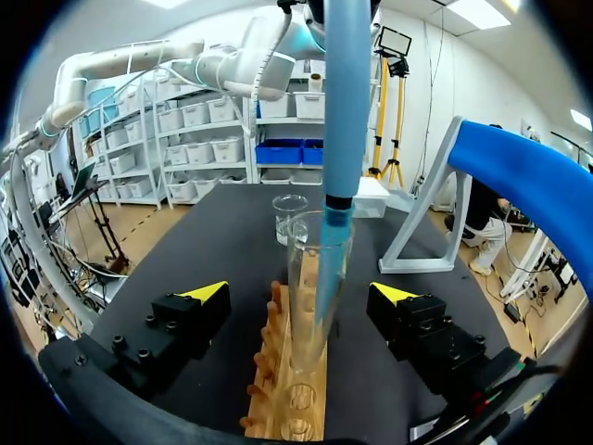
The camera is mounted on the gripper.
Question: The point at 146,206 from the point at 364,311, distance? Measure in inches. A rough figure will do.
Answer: 119 in.

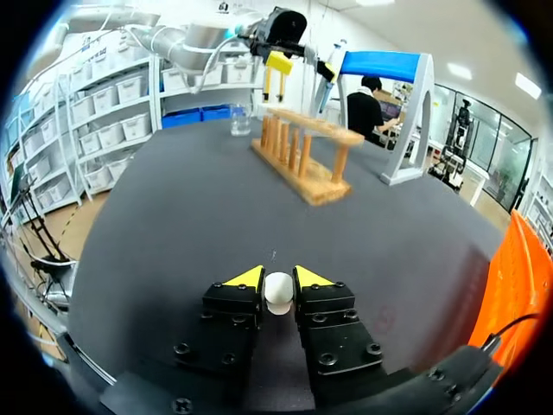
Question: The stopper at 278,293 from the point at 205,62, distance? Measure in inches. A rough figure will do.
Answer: 19 in.

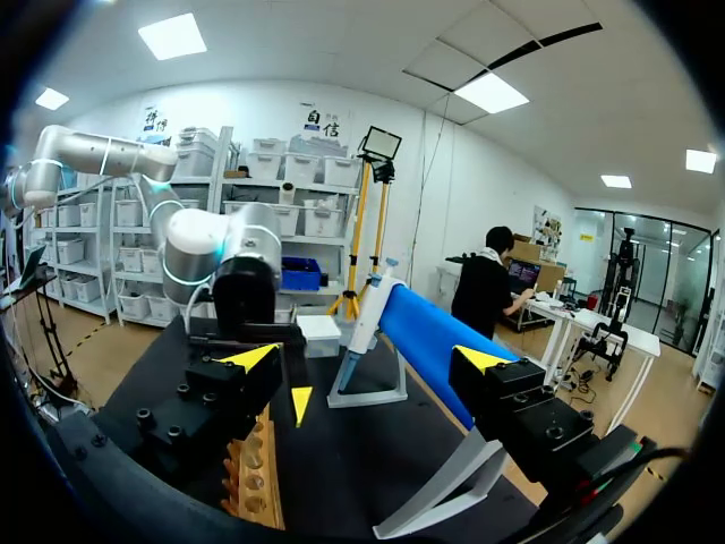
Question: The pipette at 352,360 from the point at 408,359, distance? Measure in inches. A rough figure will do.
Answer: 5 in.

